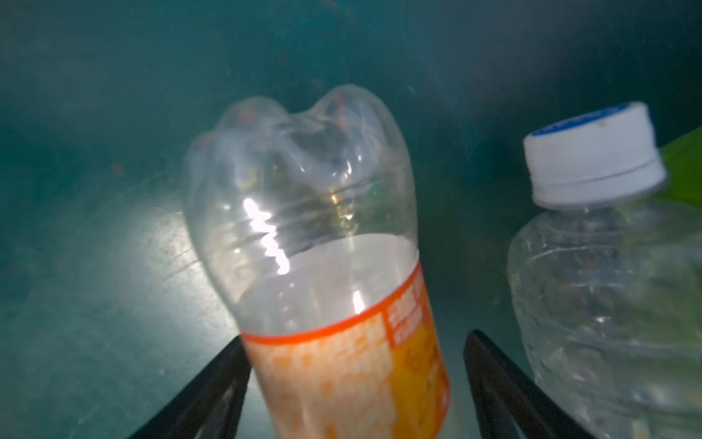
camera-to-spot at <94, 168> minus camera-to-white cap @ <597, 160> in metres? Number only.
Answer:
0.023
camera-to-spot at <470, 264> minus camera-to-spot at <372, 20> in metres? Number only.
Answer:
0.022
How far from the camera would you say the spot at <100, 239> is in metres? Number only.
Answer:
0.103
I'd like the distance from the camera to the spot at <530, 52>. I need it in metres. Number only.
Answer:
0.101
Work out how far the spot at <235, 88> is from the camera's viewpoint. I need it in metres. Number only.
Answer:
0.096
